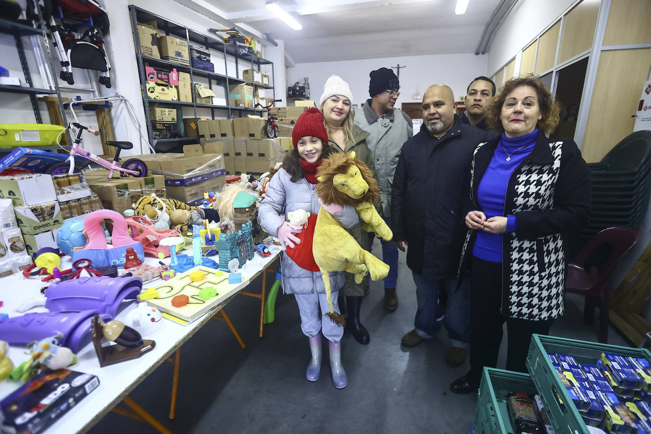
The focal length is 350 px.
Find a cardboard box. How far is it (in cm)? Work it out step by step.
Pixel: (196, 190)
Endpoints: (167, 196), (225, 181)
Span in pixels = sqrt((225 - 167)^2 + (196 - 181)^2) = 60 px
Physical span: about 44.8 cm
Depth = focal length * physical span / span in pixels = 350 * 44.8 / 60 = 261.3 cm
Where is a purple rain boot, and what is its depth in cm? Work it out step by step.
Pixel: (337, 366)
Endpoints: (332, 341), (341, 388)
Span in pixels = sqrt((341 - 332)^2 + (388 - 341)^2) = 48 px
Physical span: about 25.8 cm
Depth = focal length * physical span / span in pixels = 350 * 25.8 / 48 = 188.1 cm
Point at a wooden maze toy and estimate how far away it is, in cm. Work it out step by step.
Pixel: (194, 293)
Endpoints: (147, 302), (246, 280)
Span in pixels = sqrt((246 - 147)^2 + (302 - 280)^2) = 101 px
Physical span: about 42.5 cm
Depth = focal length * physical span / span in pixels = 350 * 42.5 / 101 = 147.3 cm
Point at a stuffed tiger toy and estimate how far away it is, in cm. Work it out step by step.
Pixel: (160, 209)
Endpoints: (132, 204), (196, 208)
Span in pixels = sqrt((196 - 132)^2 + (208 - 204)^2) = 64 px
Physical span: about 37.9 cm
Depth = focal length * physical span / span in pixels = 350 * 37.9 / 64 = 207.3 cm
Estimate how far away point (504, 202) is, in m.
1.496
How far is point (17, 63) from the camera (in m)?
2.871
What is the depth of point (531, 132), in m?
1.465
